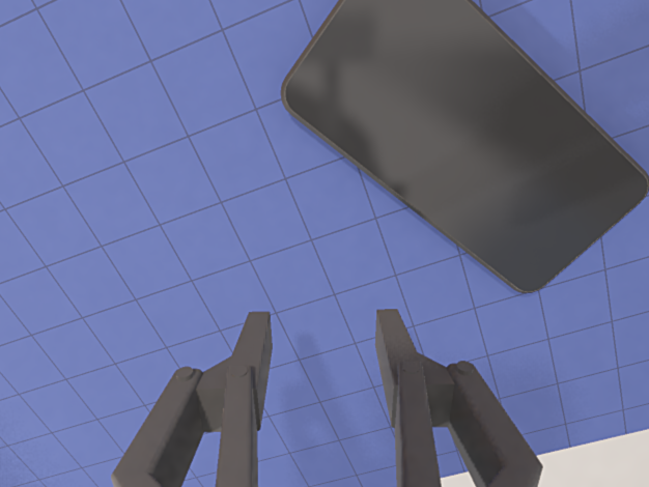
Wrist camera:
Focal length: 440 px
### In this picture, how far from the camera is the point at <60, 277>? Tell me briefly.
The point at <60, 277> is at a depth of 20.5 centimetres.

### In this picture, how far from the camera is the phone at pixel <463, 131>? Use a full sentence.
The phone at pixel <463, 131> is at a depth of 16.7 centimetres.

### In this picture, how far from the camera is the point at <136, 423>? Tell me briefly.
The point at <136, 423> is at a depth of 24.3 centimetres.

### In this picture, how far from the camera is the point at <530, 250>? Tell me briefly.
The point at <530, 250> is at a depth of 18.7 centimetres.

### In this picture, how far from the camera is the point at <355, 442>? Tell me briefly.
The point at <355, 442> is at a depth of 24.7 centimetres.

### In this picture, how far from the camera is the point at <645, 133>? Tell me briefly.
The point at <645, 133> is at a depth of 17.4 centimetres.

### Which is nearer in depth, the point at <71, 33> or the point at <648, 456>? Use a full sentence.
Comparing how far the point at <71, 33> and the point at <648, 456> are from the camera, the nearer is the point at <71, 33>.

### How much distance lies between the point at <355, 442> and the phone at pixel <463, 131>, point to point? Use a full sentence.
The Euclidean distance from the point at <355, 442> to the phone at pixel <463, 131> measures 17.9 centimetres.

